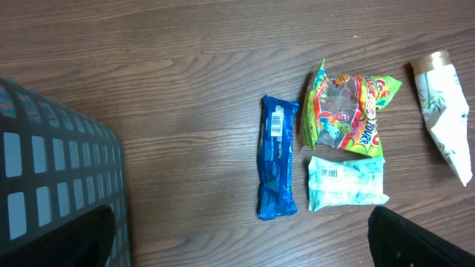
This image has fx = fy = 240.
**Question:** How far do the fingertips need to slide left or right to match up with the blue bar wrapper at <277, 206> (mm)? Leave out the unit. Count left as positive.
**Answer:** -58

**Question:** How far apart sideways are the gripper tips and the white barcode label at <277, 115>, and in what direction (mm)? Leave out the unit. Positive means left.
**Answer:** -59

**Question:** How far must you still advance to be level with the white barcode label at <277, 115> (mm)? Leave out the unit.
**Answer:** 266

**Question:** How far must I push the gripper forward so the fingertips line up with the blue bar wrapper at <277, 206> (mm)? Leave out the unit.
**Answer:** 199

